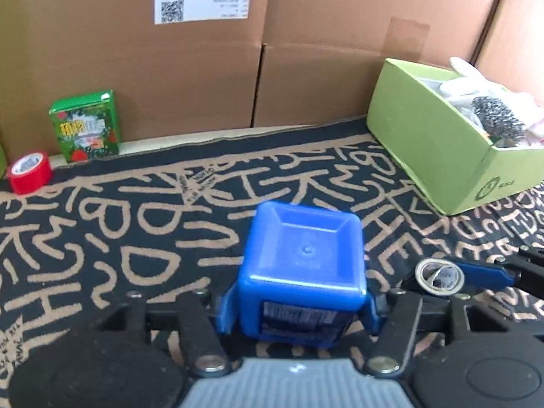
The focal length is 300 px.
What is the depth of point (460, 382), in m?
0.05
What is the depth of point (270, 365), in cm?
6.2
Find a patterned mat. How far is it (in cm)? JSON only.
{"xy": [137, 227], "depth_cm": 18.3}
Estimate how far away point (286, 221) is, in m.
0.14
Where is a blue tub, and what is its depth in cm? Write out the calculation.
Location: (301, 266)
Edge pixels: (241, 266), (366, 285)
Span in the image = sqrt((366 - 241)^2 + (285 - 266)^2) = 126 px
True span ≈ 5.0 cm
Distance from the camera = focal length * true span / span in the image = 300 * 5.0 / 126 = 11.9 cm
